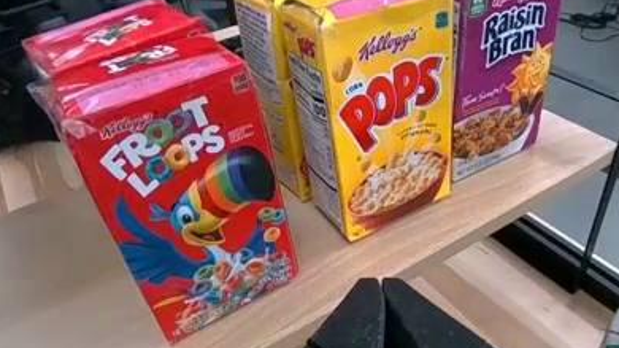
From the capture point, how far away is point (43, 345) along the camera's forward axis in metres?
0.253

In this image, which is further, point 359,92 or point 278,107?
point 278,107

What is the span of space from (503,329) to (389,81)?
0.816 ft

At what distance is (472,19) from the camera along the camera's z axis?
0.256 metres

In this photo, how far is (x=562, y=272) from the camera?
0.419 metres

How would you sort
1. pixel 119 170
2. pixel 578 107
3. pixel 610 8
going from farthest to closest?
pixel 610 8 → pixel 578 107 → pixel 119 170

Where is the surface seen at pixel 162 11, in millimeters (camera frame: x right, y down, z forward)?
(-66, -73, 241)

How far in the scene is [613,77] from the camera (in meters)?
2.401

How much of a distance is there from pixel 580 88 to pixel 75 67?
299mm

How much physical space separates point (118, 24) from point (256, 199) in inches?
3.86

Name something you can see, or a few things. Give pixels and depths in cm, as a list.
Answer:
- shelf (27, 305): 27.6 cm

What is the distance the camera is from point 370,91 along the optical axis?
0.802 ft

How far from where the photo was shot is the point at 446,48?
9.87 inches

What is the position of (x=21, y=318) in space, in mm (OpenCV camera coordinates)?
(-150, 76, 269)

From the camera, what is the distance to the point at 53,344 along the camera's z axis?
0.828 feet

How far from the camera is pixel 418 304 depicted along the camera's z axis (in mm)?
87

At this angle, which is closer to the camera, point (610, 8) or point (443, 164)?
point (443, 164)

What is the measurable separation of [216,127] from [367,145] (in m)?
0.084
